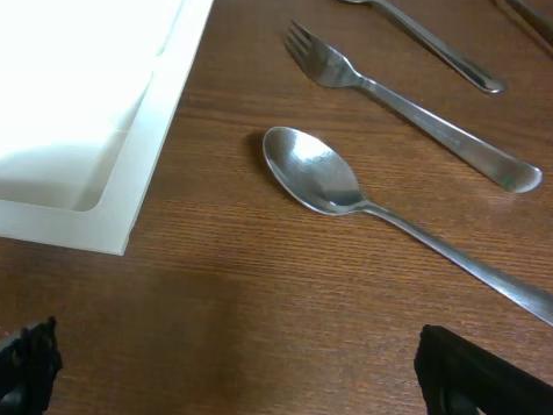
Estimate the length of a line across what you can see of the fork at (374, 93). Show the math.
Actual size ≈ 19.4 cm
Edge pixels: (286, 40), (531, 189)
Size in pixels = sqrt((531 - 286)^2 + (189 - 40)^2) = 287 px
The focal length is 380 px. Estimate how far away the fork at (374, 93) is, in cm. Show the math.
Distance = focal length * actual size / size in pixels = 380 * 19.4 / 287 = 25.7 cm
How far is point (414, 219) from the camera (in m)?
0.212
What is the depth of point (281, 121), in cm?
25.3
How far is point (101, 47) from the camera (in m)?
0.305
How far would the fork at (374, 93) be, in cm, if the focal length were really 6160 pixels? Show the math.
Distance = focal length * actual size / size in pixels = 6160 * 19.4 / 287 = 416.4 cm
